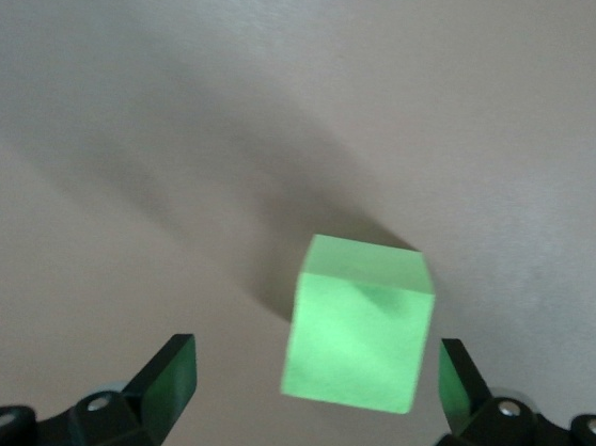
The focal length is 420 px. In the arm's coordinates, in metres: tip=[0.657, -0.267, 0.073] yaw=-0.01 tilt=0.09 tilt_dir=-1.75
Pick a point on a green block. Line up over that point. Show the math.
Green block: at (356, 325)
Going straight down, the gripper lands at: (320, 344)
Error right in the image ≈ 0.015 m
Error up in the image ≈ 0.008 m
Image right, in the arm's axes = (cos(yaw), sin(yaw)) = (cos(-0.01), sin(-0.01)) = (1.000, -0.010)
Image up, in the arm's axes = (-sin(yaw), cos(yaw)) = (0.010, 1.000)
Move = error right × image right + error up × image up = 0.015 × (1.000, -0.010) + 0.008 × (0.010, 1.000) = (0.015, 0.008) m
New position = tip + move = (0.657, -0.267) + (0.015, 0.008) = (0.672, -0.259) m
Length of the move = √(0.015² + 0.008²) = 0.017 m
Lined up to begin with (within 0.02 m)? 0.017 < 0.02, so yes
